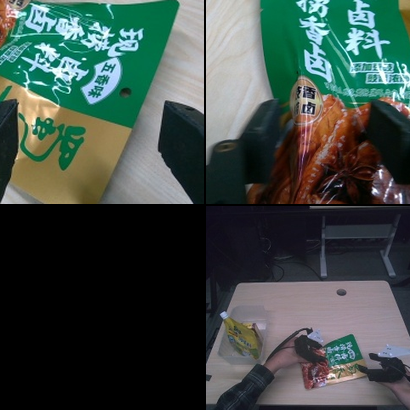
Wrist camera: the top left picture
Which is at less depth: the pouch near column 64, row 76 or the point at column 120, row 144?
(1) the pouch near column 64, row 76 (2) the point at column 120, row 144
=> (2) the point at column 120, row 144
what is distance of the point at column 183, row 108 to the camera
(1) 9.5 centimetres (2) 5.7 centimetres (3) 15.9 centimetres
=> (1) 9.5 centimetres
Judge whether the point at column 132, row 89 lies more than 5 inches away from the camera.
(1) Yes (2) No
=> (1) Yes
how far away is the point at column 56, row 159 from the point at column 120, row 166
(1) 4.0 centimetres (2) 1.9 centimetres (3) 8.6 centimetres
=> (1) 4.0 centimetres
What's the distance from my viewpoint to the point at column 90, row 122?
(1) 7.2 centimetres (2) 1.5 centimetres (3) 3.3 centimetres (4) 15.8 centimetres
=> (4) 15.8 centimetres
